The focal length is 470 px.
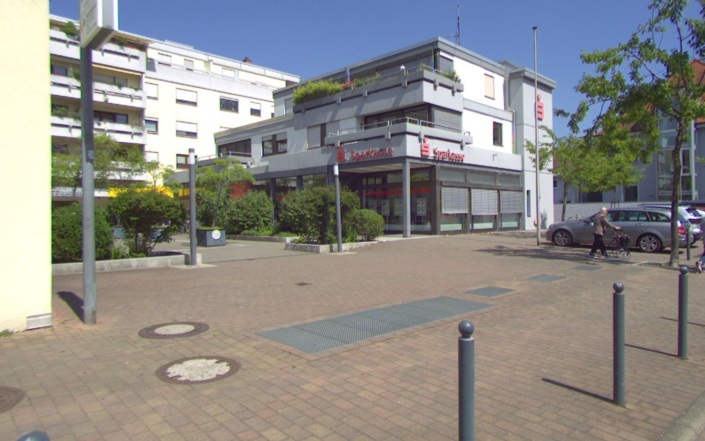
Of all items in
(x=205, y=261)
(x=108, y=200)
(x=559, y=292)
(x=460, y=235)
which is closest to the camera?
(x=559, y=292)

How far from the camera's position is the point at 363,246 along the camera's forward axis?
1773cm

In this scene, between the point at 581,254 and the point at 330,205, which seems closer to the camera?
the point at 581,254

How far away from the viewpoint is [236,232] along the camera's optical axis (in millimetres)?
26663

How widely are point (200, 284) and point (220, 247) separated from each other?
455 inches

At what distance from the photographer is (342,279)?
933 centimetres

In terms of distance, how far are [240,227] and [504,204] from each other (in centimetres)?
1480

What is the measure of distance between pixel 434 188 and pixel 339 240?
7786mm

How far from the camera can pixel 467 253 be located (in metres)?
14.8

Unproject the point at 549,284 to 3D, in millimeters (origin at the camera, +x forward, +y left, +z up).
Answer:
(9098, -3753, -1174)

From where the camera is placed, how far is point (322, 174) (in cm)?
2657

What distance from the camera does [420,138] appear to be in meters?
21.2

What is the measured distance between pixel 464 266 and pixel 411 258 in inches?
86.4

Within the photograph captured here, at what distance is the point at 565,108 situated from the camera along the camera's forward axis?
13538mm

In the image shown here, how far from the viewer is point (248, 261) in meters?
13.4

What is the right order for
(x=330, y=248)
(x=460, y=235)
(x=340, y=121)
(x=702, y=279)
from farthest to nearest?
1. (x=340, y=121)
2. (x=460, y=235)
3. (x=330, y=248)
4. (x=702, y=279)

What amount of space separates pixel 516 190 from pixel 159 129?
91.9ft

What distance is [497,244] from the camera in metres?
17.7

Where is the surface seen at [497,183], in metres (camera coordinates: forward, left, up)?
(26.24, -8.05, 1.95)

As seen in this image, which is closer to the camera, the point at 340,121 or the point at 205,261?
the point at 205,261

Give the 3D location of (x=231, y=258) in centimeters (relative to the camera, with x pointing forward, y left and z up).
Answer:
(1449, 373, -112)

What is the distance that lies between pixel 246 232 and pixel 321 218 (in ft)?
29.8

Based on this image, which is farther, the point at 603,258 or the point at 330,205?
the point at 330,205
